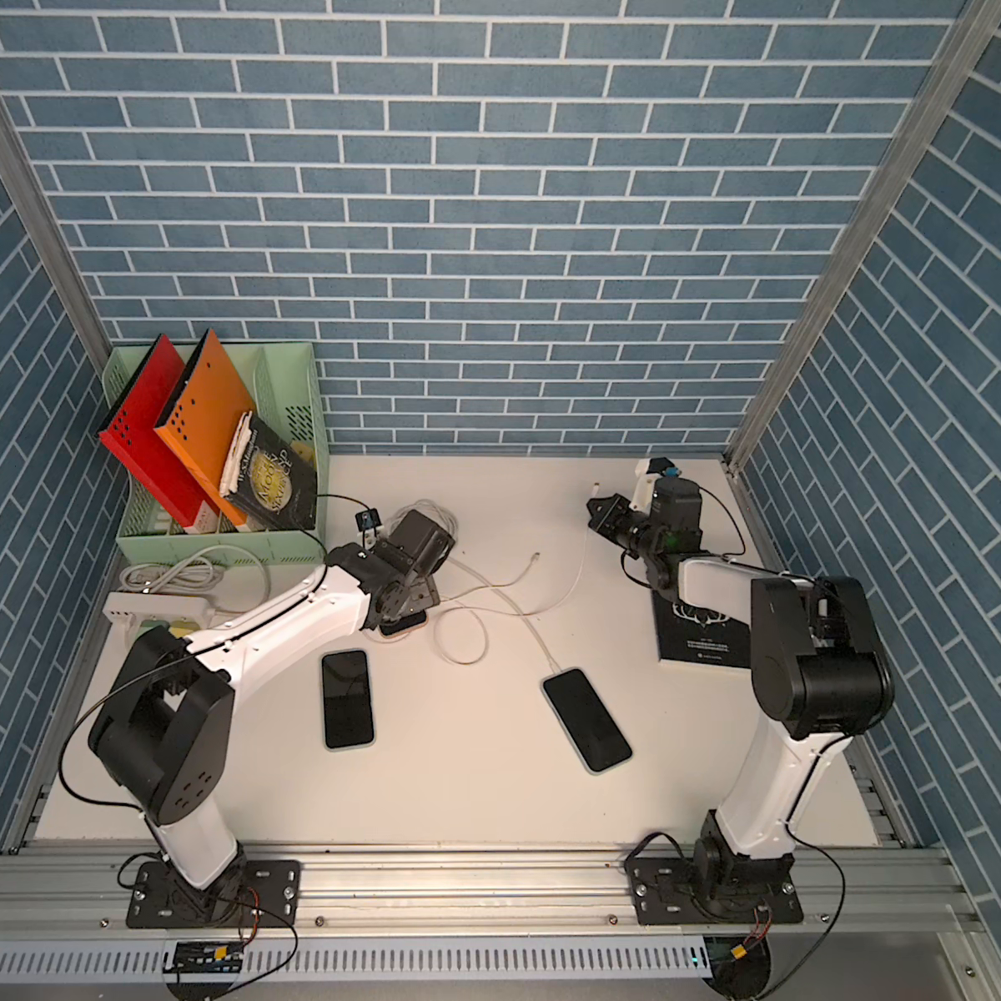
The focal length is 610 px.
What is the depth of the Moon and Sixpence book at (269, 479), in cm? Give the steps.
Endpoints: (269, 425), (269, 533)
Actual span ≈ 17.8 cm
Apparent span = 533 − 425 = 108 px
Distance from the camera = focal length × actual span ÷ apparent span = 610 × 17.8 ÷ 108 = 100.5 cm
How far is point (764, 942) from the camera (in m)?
0.73
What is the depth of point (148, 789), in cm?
45.7
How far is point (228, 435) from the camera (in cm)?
96.5
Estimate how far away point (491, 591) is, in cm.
103.1
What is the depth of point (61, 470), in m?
0.96
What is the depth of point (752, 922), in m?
0.73
